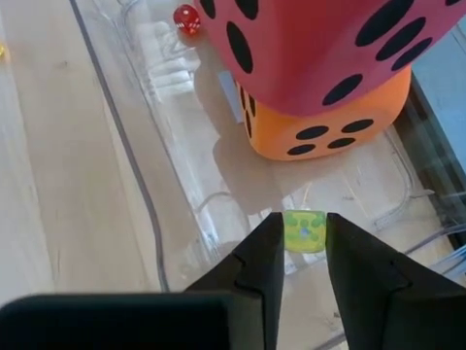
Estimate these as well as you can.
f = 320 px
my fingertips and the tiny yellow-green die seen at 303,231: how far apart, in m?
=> 0.003 m
